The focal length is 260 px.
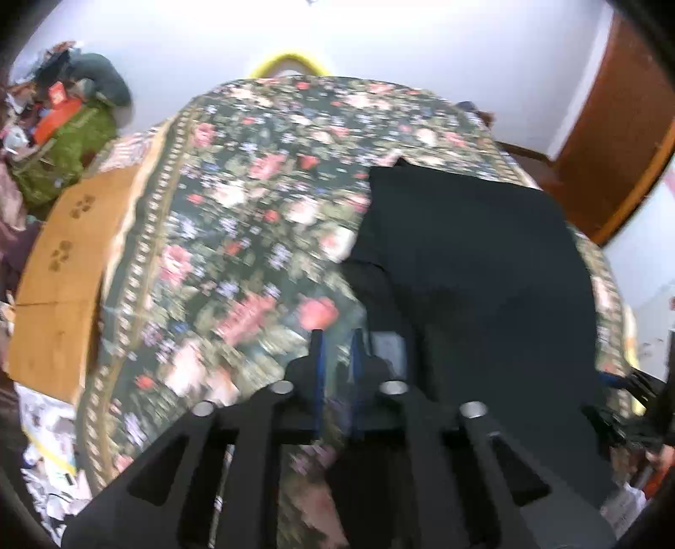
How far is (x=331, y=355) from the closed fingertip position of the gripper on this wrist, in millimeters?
53

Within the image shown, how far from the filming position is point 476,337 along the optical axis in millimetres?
160

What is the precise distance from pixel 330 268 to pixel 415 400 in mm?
154

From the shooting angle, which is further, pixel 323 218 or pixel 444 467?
pixel 323 218

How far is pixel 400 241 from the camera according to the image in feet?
0.667

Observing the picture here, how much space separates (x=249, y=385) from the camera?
0.538ft

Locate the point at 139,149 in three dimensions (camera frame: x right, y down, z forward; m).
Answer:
(-0.554, -0.342, 0.501)

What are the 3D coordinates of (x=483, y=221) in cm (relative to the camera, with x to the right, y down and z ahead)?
(14.7, -5.1, 23.1)

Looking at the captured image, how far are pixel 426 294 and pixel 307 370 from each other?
0.377 feet

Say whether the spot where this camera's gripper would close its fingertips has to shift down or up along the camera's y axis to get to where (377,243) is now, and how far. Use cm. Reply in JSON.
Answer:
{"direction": "up", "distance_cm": 5.8}

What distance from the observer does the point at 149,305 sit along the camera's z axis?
0.250 meters

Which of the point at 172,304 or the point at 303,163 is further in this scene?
the point at 303,163

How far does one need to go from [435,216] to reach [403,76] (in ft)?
4.351

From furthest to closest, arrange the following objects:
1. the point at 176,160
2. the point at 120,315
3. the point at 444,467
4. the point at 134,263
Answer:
the point at 176,160 → the point at 134,263 → the point at 120,315 → the point at 444,467

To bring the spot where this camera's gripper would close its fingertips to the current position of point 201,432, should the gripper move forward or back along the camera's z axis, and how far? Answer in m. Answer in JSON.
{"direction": "back", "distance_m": 0.076}

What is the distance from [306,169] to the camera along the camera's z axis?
36.6cm

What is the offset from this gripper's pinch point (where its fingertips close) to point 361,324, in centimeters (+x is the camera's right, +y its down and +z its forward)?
(1.7, 0.3, 5.4)

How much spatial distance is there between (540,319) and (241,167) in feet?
1.506

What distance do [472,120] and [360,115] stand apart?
0.272 meters

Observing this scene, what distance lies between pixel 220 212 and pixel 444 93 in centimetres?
148.7

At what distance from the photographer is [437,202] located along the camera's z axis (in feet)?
0.786

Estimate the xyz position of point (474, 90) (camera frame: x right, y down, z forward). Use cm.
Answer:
(83.0, -111.0, 113.0)

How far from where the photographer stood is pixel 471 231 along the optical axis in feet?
0.718

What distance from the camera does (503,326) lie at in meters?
0.166

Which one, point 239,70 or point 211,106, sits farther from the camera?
point 239,70

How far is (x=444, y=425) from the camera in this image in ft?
0.199

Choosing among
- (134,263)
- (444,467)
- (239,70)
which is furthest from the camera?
(239,70)
